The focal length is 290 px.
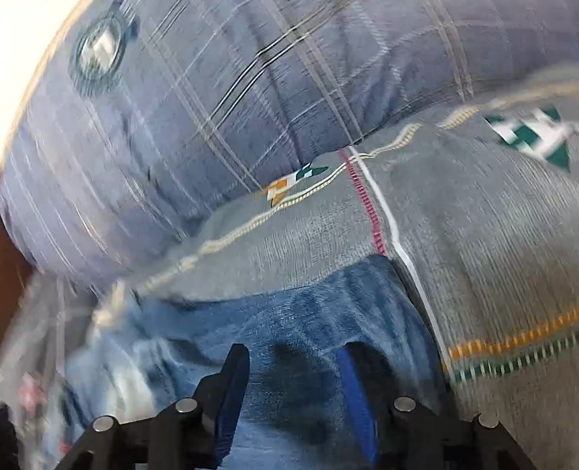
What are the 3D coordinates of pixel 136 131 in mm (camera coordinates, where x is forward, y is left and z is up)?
(309, 189, 136)

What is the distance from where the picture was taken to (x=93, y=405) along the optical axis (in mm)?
206

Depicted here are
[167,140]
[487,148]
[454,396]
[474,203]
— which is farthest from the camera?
[167,140]

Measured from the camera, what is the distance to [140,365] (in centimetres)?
19.2

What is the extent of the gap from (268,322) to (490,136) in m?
0.200

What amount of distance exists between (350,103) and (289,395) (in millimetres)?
259

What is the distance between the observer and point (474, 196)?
0.453 feet

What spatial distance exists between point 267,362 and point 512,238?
0.143 m

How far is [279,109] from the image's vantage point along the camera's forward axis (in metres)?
0.276

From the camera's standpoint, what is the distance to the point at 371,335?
0.118 meters

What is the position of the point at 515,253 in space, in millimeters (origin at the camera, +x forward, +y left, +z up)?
(103, -104, -5)

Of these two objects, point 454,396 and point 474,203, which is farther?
point 474,203

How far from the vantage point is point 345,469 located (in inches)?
3.41

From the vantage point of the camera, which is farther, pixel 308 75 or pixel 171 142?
pixel 171 142

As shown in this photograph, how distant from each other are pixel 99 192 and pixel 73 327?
0.313 metres

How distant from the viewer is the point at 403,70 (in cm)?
23.0

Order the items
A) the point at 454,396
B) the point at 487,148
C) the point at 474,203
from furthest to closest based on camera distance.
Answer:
the point at 487,148 > the point at 474,203 > the point at 454,396

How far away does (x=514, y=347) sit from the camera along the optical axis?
0.080m

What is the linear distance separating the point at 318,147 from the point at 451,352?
248 millimetres

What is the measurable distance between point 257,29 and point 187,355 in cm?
29.7

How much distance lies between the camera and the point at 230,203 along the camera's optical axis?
34.8 cm

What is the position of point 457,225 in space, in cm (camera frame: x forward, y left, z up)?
(13.3, -8.8, 0.7)

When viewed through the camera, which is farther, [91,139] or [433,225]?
[91,139]
